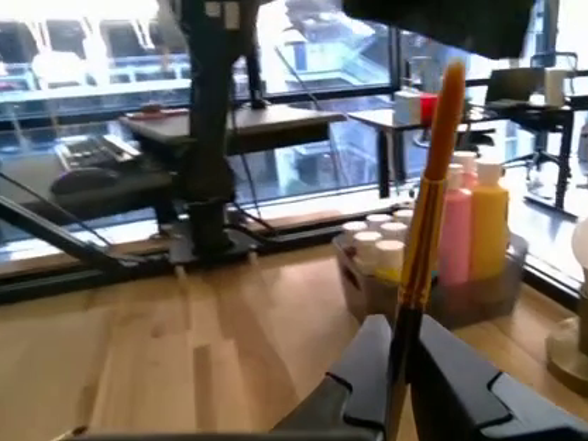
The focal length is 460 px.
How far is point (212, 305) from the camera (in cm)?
57.9
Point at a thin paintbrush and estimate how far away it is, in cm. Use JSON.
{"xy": [447, 113], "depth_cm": 8.4}
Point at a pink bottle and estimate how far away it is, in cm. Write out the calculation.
Location: (454, 255)
Endpoints: (454, 171), (454, 283)
Apparent span = 283 - 171 = 112 px
True span: about 12.0 cm
Distance = focal length * true span / apparent span = 460 * 12.0 / 112 = 49.3 cm
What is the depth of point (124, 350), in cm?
49.5
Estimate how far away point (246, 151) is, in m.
1.083
